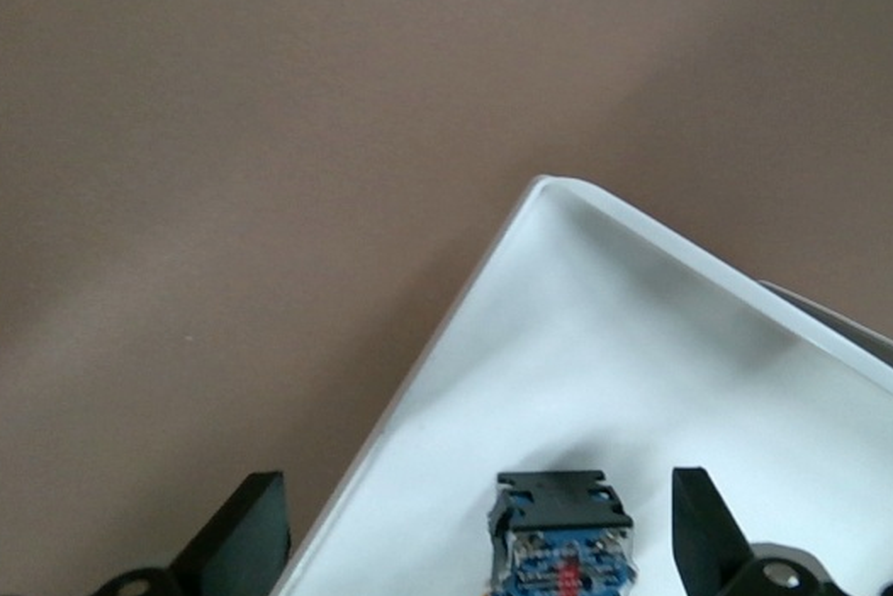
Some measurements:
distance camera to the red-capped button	6.7 in
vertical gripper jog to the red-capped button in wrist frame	1.0 in down
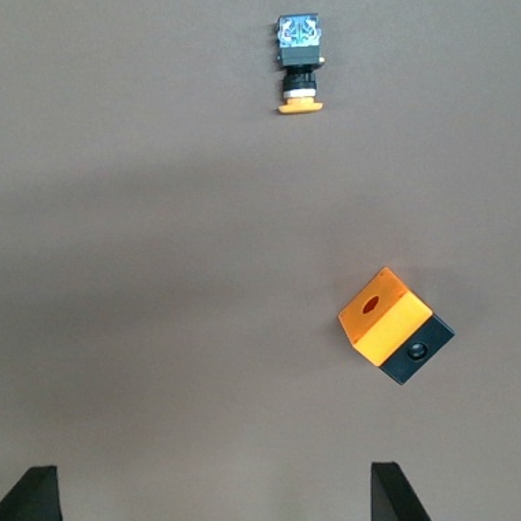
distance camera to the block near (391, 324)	18.8 in
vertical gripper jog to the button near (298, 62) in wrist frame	8.2 in up
